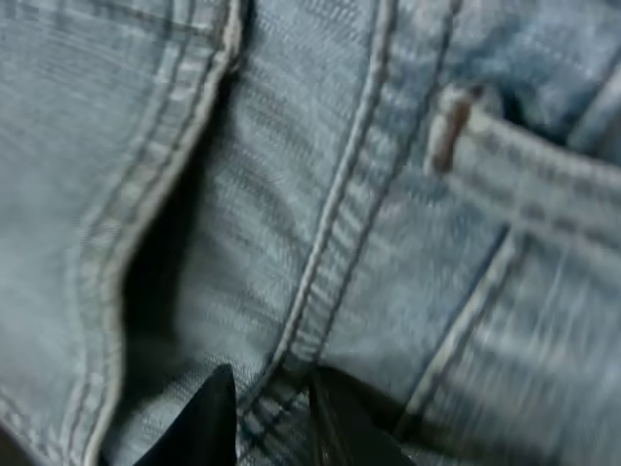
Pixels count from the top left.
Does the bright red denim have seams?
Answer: It has seams, but the denim is faded blue, not bright red.
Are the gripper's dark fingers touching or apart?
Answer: Apart
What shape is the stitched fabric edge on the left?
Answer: It is a long, wavy curve.
Compute the depth of the denim seen at x=365, y=194 in camera coordinates. Measure in cm. Leave out the unit.
Answer: 7.9
How far away from the viewer does the surface at x=102, y=140 sit? Measure in cm. Leave out the unit.
Answer: 10.8
Could you figure out which of the surface at x=166, y=330 and the surface at x=327, y=33 is farther away?
Answer: surface at x=166, y=330
The surface at x=174, y=282 — depth? Measure in cm. Leave out the unit.
Answer: 11.1
